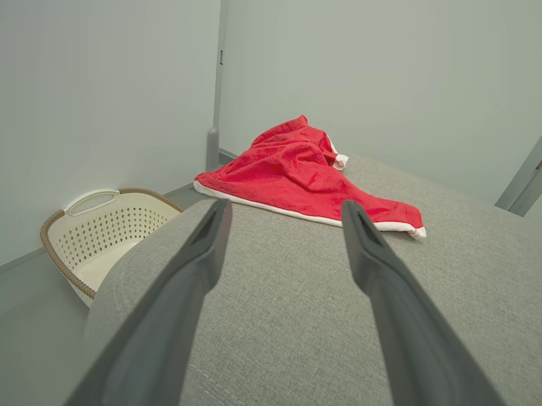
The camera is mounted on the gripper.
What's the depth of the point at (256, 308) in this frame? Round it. 9 inches.
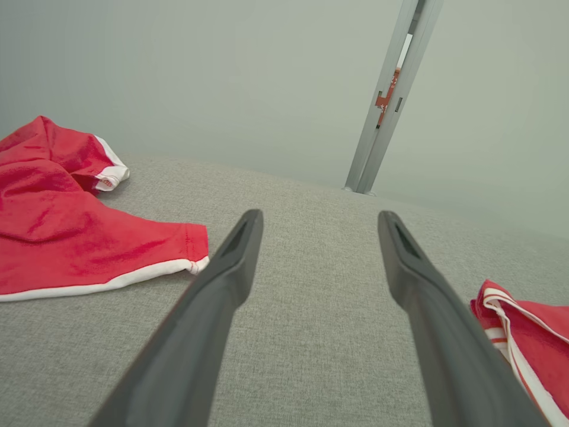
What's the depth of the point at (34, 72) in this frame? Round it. 28 inches.
